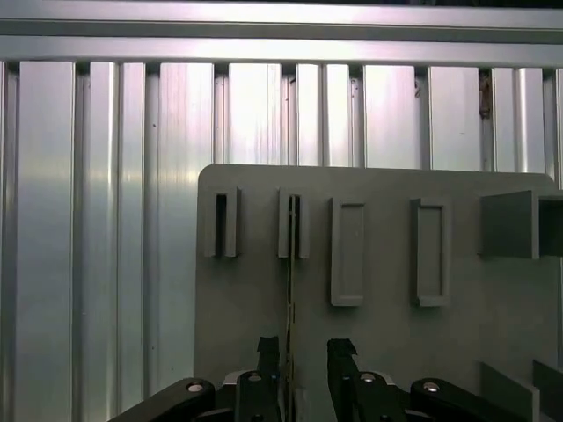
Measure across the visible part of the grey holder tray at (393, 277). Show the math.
True span ≈ 20.6 cm
Edges: (196, 290), (557, 300)
Span in pixels = √((557 - 196)² + (300 - 290)²) = 361 px
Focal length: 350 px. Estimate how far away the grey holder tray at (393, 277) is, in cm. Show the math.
Distance = focal length · true span / span in pixels = 350 · 20.6 / 361 = 20.0 cm
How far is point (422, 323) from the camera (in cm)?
19.3
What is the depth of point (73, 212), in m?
0.197
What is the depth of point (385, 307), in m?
0.193
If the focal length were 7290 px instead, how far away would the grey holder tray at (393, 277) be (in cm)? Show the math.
Distance = focal length · true span / span in pixels = 7290 · 20.6 / 361 = 416.0 cm
